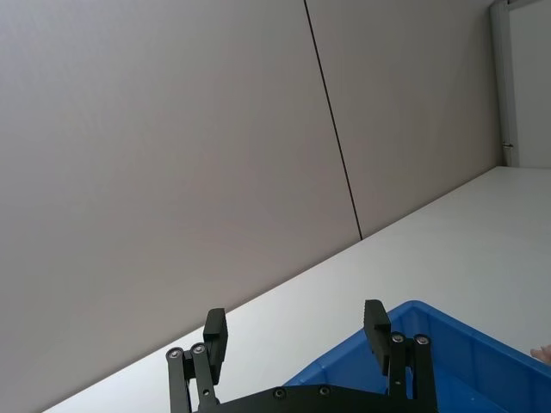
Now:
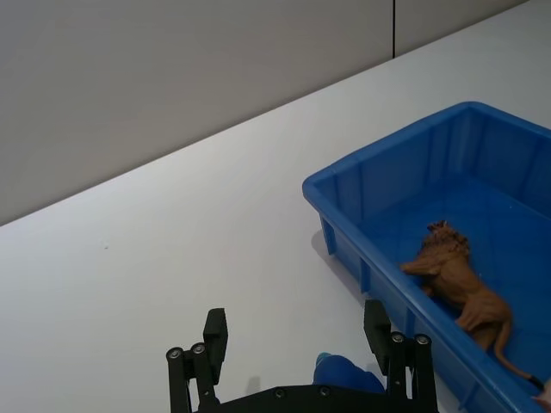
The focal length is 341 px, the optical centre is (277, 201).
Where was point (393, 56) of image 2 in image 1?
[361, 237]
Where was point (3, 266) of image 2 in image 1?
out of view
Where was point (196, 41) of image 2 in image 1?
[190, 250]
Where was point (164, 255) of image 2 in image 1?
out of view
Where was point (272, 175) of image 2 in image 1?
[257, 371]
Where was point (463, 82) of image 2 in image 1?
[420, 261]
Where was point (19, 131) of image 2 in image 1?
[28, 345]
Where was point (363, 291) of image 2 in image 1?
out of view
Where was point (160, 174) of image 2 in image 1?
[154, 374]
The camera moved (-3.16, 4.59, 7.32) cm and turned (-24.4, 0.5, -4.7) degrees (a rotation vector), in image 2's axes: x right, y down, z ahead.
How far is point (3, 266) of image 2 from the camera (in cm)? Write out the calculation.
In image 1: out of view, so can't triangulate
Depth ~ 35.5 cm
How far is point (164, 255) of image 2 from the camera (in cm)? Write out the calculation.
In image 1: out of view, so can't triangulate
Depth ~ 32.7 cm
